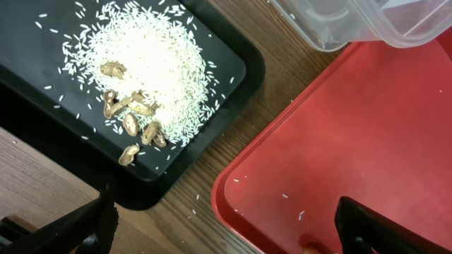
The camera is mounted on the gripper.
I'm teleoperating. How do I nudge the gripper in its own frame to get to the black tray seen at x=28, y=63, in cm? Round it.
Left by 18 centimeters, up by 3 centimeters, forward by 15 centimeters.
